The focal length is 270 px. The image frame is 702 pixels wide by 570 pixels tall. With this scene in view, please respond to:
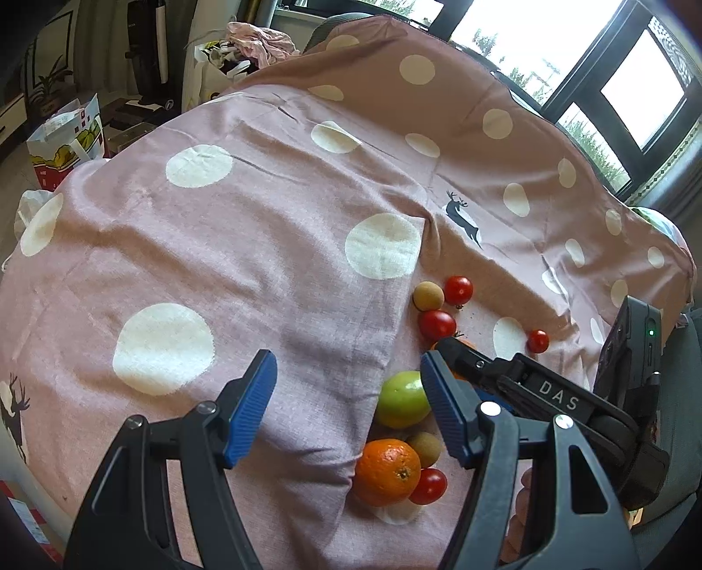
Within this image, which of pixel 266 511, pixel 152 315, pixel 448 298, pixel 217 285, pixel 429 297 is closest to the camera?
pixel 266 511

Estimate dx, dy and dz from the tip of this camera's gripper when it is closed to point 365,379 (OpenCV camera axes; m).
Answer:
(0.008, 0.018, 0.017)

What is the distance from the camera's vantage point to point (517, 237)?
0.369 m

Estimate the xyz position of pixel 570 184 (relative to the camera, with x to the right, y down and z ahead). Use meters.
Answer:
(0.477, -0.225, 0.413)

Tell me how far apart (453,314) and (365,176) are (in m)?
0.178

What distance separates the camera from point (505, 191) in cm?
39.9

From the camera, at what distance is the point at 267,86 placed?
1.126ft

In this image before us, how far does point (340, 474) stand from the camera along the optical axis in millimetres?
110

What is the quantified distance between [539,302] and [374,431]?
249 millimetres

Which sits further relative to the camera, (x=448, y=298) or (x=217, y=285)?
(x=448, y=298)

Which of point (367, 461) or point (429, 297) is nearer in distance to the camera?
point (367, 461)

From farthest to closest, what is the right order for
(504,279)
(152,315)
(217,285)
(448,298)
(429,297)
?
1. (504,279)
2. (448,298)
3. (429,297)
4. (217,285)
5. (152,315)

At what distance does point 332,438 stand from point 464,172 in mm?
435

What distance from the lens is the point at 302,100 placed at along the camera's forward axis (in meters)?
0.336

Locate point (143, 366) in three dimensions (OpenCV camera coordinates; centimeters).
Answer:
(-12.1, 4.7, 11.7)

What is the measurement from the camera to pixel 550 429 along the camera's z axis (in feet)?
0.200

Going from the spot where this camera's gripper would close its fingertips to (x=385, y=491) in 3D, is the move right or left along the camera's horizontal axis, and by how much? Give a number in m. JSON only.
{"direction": "right", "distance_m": 0.018}

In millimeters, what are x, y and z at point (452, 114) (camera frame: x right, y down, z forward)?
(189, -325, 407)

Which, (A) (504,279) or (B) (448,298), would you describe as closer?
(B) (448,298)

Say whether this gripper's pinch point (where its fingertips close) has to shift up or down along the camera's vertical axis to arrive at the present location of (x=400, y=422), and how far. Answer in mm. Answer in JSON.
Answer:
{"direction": "down", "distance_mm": 47}

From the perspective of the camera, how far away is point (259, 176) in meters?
0.230

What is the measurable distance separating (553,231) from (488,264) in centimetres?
30.6

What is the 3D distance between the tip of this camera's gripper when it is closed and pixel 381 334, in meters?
0.041

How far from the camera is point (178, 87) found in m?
0.693

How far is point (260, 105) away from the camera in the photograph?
0.295m

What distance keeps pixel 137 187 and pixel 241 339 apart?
17.2cm

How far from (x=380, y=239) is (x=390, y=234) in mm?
11
